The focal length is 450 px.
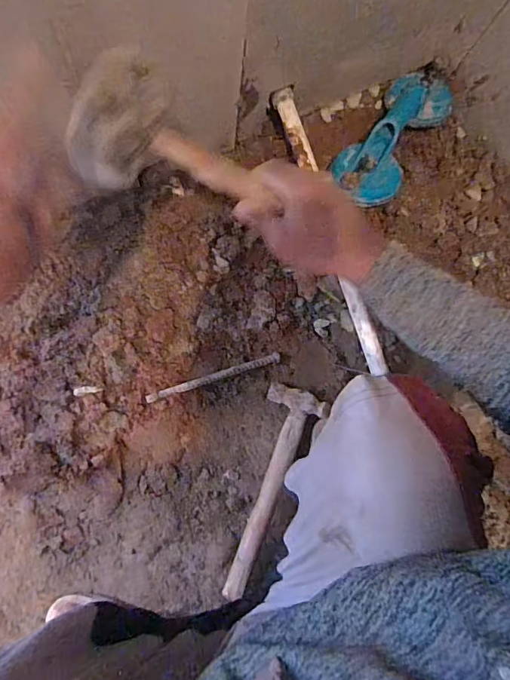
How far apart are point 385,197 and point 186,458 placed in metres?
0.510

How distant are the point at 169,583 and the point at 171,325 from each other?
389 mm

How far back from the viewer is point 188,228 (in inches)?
28.22

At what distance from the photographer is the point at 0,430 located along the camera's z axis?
2.134 feet

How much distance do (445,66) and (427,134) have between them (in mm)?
114

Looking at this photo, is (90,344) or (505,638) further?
(90,344)

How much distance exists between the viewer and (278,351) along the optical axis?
0.745 metres

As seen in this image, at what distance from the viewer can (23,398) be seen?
2.144 feet

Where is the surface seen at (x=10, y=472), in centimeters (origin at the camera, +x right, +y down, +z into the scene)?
(-35.6, 19.2, 65.8)

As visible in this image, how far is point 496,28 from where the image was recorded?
695 mm

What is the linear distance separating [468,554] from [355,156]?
59.6 centimetres

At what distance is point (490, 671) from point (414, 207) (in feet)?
2.187

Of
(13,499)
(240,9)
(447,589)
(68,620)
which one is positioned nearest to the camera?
(447,589)

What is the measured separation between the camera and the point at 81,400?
67.4cm

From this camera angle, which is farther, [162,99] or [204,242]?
[204,242]

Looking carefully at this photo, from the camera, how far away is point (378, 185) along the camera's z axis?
70.7 cm

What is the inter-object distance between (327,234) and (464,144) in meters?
0.561

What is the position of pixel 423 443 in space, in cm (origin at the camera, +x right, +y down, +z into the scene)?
(12.0, 7.4, 32.3)

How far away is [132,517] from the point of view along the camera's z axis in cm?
68.1

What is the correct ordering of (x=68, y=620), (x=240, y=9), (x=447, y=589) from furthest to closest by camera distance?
(x=240, y=9) > (x=68, y=620) > (x=447, y=589)

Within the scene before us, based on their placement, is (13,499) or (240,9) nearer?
(240,9)

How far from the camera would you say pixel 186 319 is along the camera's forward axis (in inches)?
27.91

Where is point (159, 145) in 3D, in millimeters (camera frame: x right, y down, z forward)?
(-84, -170, 397)
